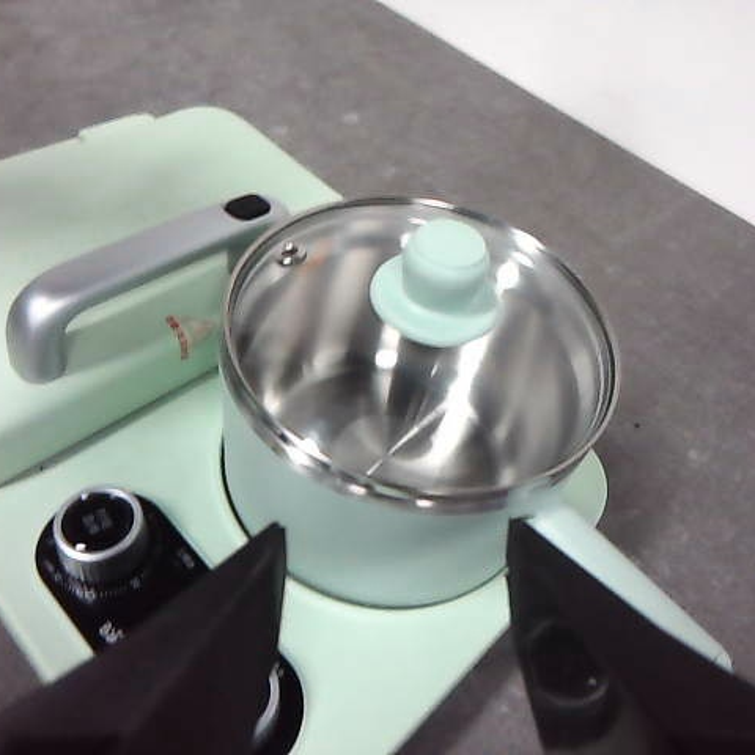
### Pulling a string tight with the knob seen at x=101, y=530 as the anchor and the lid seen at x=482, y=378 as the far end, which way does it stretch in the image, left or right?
Right

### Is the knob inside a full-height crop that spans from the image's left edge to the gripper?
Yes

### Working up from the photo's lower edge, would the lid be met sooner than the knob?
No

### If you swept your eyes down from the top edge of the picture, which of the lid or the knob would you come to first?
The lid

